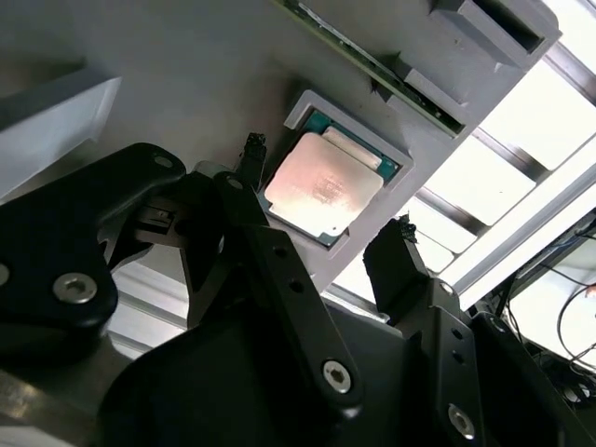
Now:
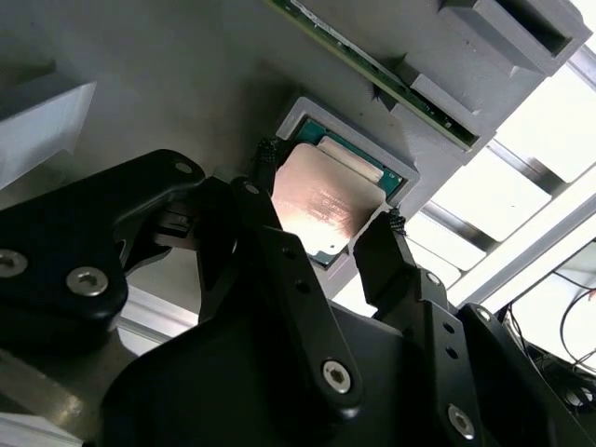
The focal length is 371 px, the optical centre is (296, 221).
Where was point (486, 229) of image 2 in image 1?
[476, 214]
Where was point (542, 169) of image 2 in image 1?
[527, 158]
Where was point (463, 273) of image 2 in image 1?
[455, 256]
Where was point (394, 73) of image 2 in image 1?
[390, 68]
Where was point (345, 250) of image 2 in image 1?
[346, 232]
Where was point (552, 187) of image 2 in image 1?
[536, 175]
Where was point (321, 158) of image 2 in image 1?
[326, 146]
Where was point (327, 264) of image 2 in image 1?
[329, 246]
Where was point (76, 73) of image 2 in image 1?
[105, 67]
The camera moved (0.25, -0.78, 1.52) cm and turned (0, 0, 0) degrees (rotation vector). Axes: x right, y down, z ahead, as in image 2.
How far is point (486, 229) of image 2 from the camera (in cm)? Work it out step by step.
Same point in image 1: (476, 214)
Lens distortion: small
Without the rotation = (476, 214) rotated by (0, 0, 0) degrees = (476, 214)
Shift in y = 214 − 229 = -15 px
Pixels from centre = 214 − 221 = -7 px
Depth = (focal length × move down − pixels from centre × move ahead) / shift = (371 × (-0.78) − (-7) × 1.52) / (-15) = (-289.38 − (-10.64)) / (-15) = -278.74 / (-15) = 18.6 cm
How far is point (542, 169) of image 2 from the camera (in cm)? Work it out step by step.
Same point in image 1: (527, 158)
Lens distortion: small
Without the rotation = (527, 158) rotated by (0, 0, 0) degrees = (527, 158)
Shift in x = 527 − 542 = -15 px
Pixels from centre = 527 − 296 = 231 px
Depth = (focal length × move right − pixels from centre × move ahead) / shift = (371 × 0.25 − 231 × 1.52) / (-15) = (92.75 − 351.12) / (-15) = -258.37 / (-15) = 17.2 cm
